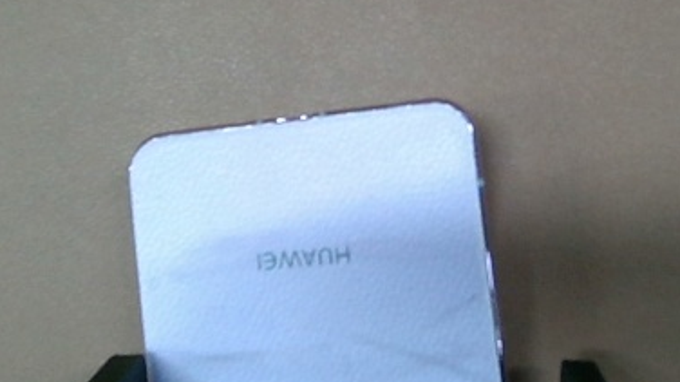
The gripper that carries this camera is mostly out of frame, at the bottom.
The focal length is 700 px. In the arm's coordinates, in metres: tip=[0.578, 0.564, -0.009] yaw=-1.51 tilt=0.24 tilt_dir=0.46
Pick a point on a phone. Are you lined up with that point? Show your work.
Phone: pixel (315, 319)
Where the gripper would land: (360, 377)
Offset right in the image ≈ -0.005 m
Offset up in the image ≈ 0.017 m
Image right, in the arm's axes = (cos(yaw), sin(yaw)) = (cos(-1.51), sin(-1.51)) = (0.061, -0.998)
Image up, in the arm's axes = (-sin(yaw), cos(yaw)) = (0.998, 0.061)
Move = offset right × image right + offset up × image up = -0.005 × (0.061, -0.998) + 0.017 × (0.998, 0.061) = (0.017, 0.006) m
Target = tip + move = (0.578, 0.564) + (0.017, 0.006) = (0.595, 0.570) m
Length of the move = √(0.017² + 0.006²) = 0.018 m
Lined up (within 0.02 m)? 0.018 < 0.02, so yes
